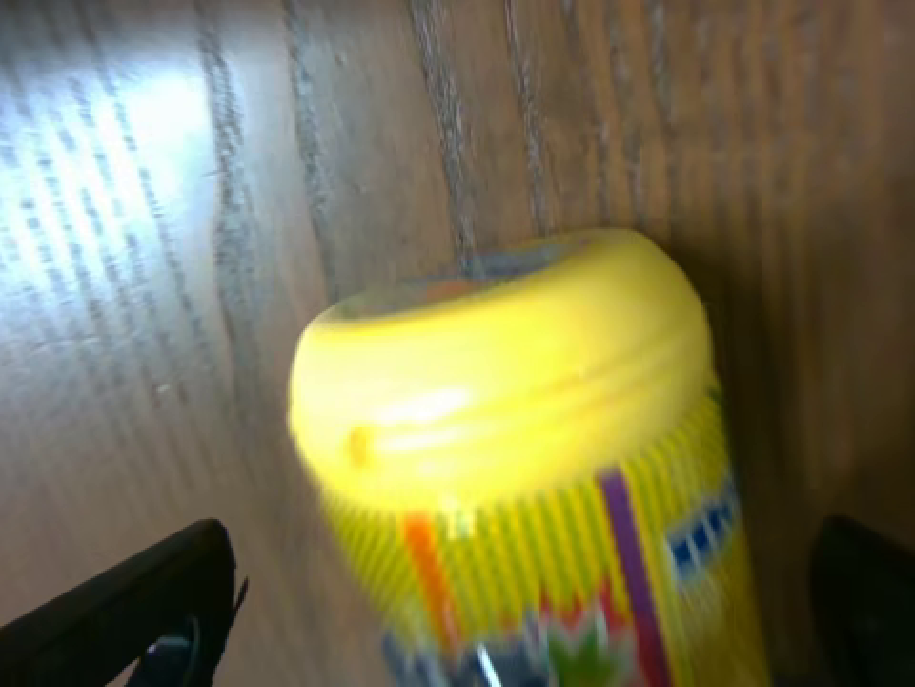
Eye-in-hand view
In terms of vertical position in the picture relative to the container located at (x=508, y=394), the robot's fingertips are further down.
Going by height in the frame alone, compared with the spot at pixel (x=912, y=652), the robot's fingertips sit higher.
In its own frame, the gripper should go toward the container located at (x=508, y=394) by 0.000 m left and 0.040 m up.
